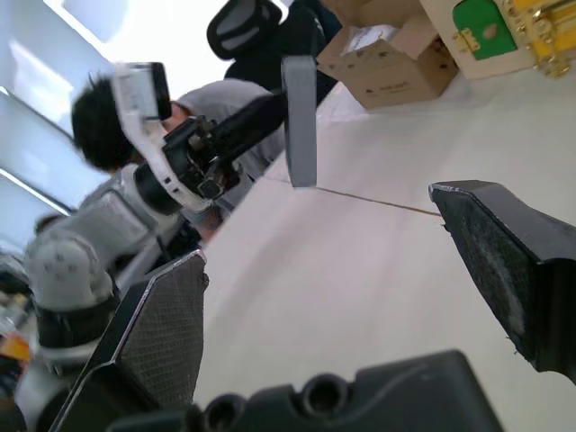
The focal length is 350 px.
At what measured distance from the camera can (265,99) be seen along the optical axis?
0.273m

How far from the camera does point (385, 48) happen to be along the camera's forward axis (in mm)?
455

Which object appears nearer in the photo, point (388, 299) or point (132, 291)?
point (132, 291)

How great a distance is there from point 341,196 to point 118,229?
26.5 cm

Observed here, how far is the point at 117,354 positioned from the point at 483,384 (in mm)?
223

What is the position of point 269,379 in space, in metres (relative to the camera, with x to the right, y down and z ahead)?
(-0.018, 0.146, 0.310)

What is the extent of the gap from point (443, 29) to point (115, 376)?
46.8 centimetres

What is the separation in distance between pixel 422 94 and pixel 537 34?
0.521ft

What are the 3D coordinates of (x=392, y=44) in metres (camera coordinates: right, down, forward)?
(0.138, -0.228, 0.467)

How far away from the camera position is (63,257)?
0.279 meters

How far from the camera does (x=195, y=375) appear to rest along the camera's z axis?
8.3cm

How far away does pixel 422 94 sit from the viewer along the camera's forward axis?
48.0cm

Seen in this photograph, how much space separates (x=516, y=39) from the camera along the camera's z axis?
0.353 meters

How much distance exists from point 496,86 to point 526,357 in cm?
44.4

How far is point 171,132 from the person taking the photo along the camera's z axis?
281 mm

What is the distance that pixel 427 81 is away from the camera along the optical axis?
45.6 centimetres

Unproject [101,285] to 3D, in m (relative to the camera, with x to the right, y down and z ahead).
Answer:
(-0.163, 0.061, 0.301)

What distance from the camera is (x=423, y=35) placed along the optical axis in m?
0.441

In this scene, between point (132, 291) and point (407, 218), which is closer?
point (132, 291)

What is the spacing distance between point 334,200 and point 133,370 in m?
0.404
